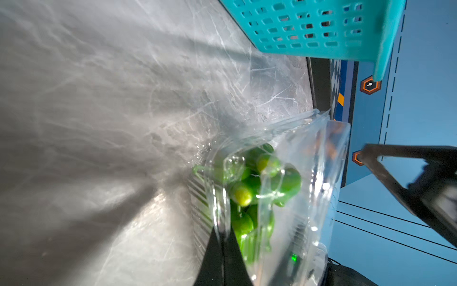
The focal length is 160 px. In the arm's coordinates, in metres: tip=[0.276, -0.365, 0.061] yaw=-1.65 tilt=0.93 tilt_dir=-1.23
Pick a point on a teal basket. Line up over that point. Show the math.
Teal basket: at (327, 29)
Spot straight below the gripper: (181, 206)
Offset right in the image ≈ 0.070 m
Offset up in the image ≈ 0.119 m
Image right, in the arm's axes = (cos(yaw), sin(yaw)) = (cos(-1.65), sin(-1.65)) = (-0.079, -0.997)
Image up, in the arm's axes = (-sin(yaw), cos(yaw)) = (0.997, -0.079)
Move = offset right × image right + offset up × image up = 0.070 × (-0.079, -0.997) + 0.119 × (0.997, -0.079) = (0.113, -0.079) m
Goal = tip + move = (0.276, -0.365) + (0.113, -0.079) = (0.389, -0.444) m
Length of the move = √(0.113² + (-0.079)²) = 0.138 m
Already lined up (within 0.02 m)? 0.138 ≥ 0.02, so no
